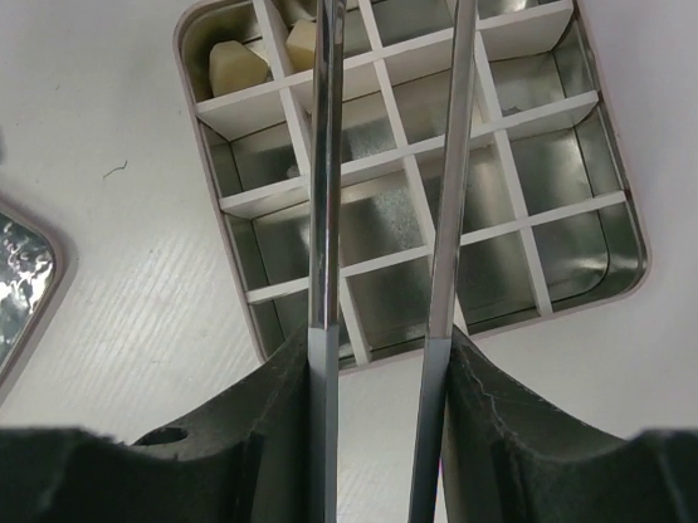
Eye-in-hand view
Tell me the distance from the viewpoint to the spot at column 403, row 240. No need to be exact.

12 inches

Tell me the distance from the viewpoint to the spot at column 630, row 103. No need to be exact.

11 inches

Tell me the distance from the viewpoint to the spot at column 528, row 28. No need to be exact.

10 inches

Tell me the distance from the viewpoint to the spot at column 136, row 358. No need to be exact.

13 inches

